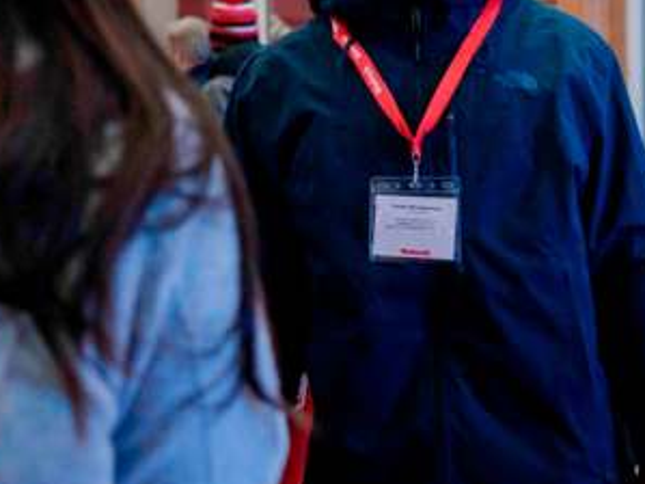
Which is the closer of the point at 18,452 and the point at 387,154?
the point at 18,452

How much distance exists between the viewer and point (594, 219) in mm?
2509

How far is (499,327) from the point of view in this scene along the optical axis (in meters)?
2.41

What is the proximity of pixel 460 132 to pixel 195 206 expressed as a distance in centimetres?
138

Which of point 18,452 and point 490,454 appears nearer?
point 18,452

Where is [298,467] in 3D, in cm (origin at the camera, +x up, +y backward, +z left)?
(-26, -225, 3)

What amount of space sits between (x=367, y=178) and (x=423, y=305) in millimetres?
175

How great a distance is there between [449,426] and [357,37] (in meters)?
0.52

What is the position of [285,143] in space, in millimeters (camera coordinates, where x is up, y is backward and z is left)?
(127, -2534, 48)

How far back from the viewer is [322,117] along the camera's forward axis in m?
2.50

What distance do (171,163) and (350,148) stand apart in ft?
4.58

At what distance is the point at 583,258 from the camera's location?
2477 millimetres

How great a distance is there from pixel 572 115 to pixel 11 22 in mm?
1440

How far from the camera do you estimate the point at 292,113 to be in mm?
2518

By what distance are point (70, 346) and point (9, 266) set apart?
0.18 feet

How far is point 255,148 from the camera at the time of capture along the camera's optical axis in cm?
255

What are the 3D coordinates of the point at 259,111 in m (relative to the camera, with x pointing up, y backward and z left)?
(0.17, -2.56, 0.08)

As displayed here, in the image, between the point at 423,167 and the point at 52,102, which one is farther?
the point at 423,167

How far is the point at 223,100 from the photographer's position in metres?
5.05

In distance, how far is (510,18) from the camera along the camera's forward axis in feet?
8.26

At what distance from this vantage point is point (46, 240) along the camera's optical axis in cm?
106
